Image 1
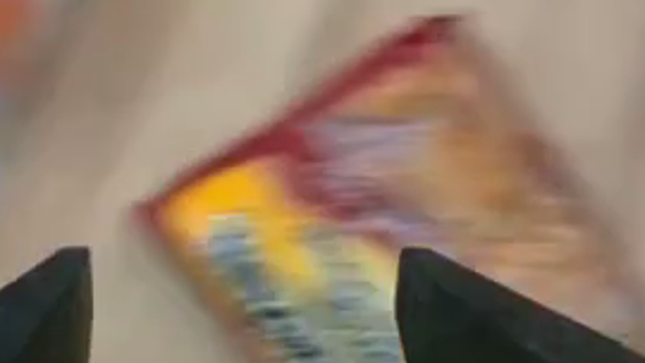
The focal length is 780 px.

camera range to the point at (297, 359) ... 0.22 metres
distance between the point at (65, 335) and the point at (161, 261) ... 0.17 metres
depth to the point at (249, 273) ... 0.22 metres
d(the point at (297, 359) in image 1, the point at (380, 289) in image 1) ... 0.03 metres
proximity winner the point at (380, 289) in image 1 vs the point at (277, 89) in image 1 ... the point at (380, 289) in image 1
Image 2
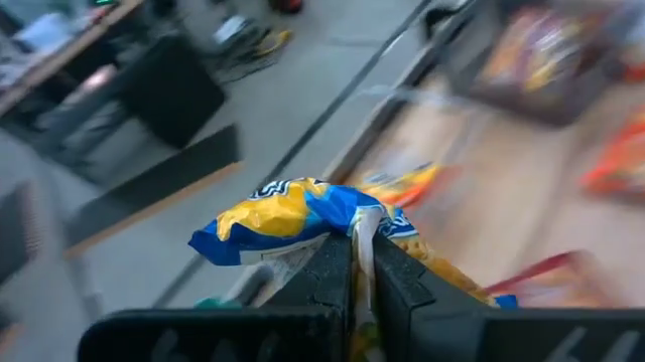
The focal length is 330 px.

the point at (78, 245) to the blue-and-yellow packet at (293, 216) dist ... 2.75 metres
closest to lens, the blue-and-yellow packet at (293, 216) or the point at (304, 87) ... the blue-and-yellow packet at (293, 216)
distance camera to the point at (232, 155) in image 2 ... 2.13 metres
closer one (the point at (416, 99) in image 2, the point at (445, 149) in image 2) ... the point at (445, 149) in image 2
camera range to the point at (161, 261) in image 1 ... 0.25 metres
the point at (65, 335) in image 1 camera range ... 0.09 metres
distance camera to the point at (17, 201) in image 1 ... 0.25 metres
